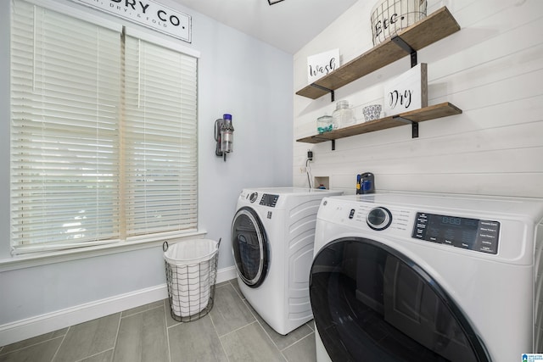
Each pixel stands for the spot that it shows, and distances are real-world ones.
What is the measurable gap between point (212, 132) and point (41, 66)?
1138 mm

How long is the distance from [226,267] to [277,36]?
8.02 ft

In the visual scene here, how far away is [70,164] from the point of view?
1338 millimetres

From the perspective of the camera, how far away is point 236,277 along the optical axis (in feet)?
6.42

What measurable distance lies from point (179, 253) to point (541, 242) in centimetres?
199

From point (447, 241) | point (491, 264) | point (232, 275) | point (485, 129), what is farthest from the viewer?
point (232, 275)

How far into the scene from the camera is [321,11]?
1744mm

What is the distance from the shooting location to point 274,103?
2.22 metres

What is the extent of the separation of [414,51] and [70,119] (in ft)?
7.73

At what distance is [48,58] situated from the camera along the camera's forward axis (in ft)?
4.21

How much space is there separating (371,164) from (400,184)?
0.88 ft

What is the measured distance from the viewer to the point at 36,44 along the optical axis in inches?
49.4

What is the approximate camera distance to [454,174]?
1121mm

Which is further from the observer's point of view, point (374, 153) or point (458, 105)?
point (374, 153)

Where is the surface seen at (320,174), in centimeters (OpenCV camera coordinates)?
(50, -7, 198)

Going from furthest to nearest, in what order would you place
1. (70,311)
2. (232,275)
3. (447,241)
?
(232,275) > (70,311) > (447,241)

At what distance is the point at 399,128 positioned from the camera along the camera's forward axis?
1.37 metres

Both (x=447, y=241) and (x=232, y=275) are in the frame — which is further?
(x=232, y=275)

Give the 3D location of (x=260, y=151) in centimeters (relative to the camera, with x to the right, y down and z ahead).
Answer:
(-12, -32, 213)

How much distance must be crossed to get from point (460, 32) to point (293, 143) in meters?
1.53

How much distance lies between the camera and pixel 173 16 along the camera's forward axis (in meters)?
1.67

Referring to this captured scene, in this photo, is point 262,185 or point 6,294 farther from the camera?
point 262,185

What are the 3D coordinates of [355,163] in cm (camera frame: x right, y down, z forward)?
(71, -15, 167)
